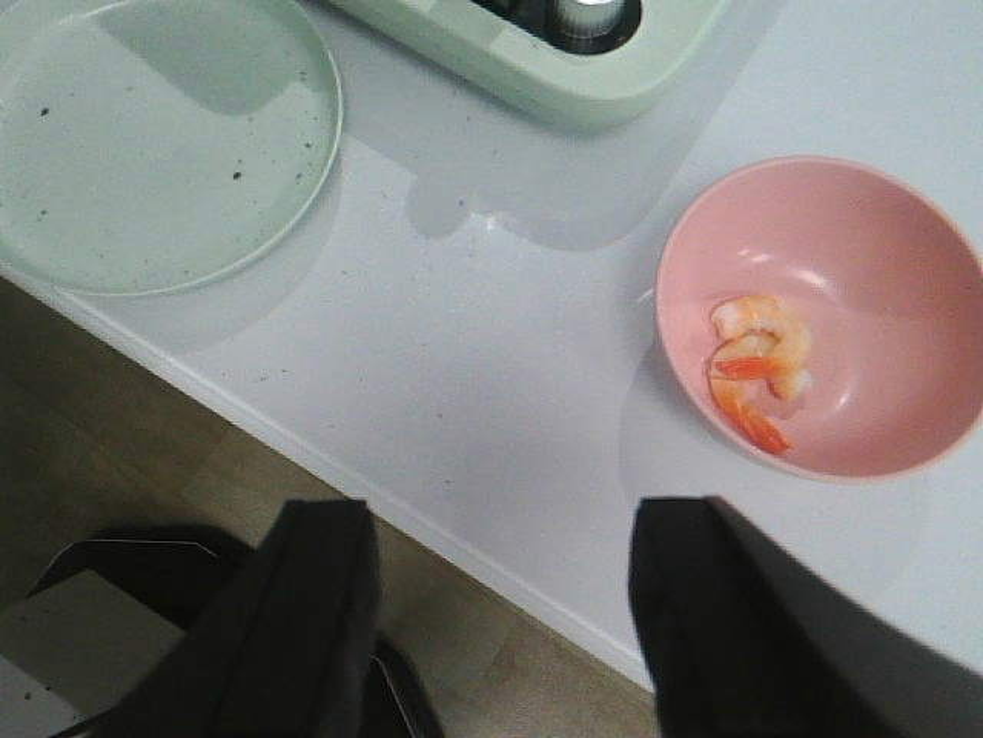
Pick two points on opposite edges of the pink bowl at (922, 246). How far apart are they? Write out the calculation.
Real size ≈ 13.0 cm
Edge pixels: (818, 157), (818, 475)
Size in the image = 475 − 157 = 318 px
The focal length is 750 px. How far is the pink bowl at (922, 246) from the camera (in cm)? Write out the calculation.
Depth = focal length × real size / size in the image = 750 × 13.0 / 318 = 30.7 cm
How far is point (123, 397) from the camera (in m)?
1.122
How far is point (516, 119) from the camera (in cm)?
38.4
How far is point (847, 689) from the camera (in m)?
0.068
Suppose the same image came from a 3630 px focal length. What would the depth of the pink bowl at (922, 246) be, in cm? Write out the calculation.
Depth = focal length × real size / size in the image = 3630 × 13.0 / 318 = 148.4 cm
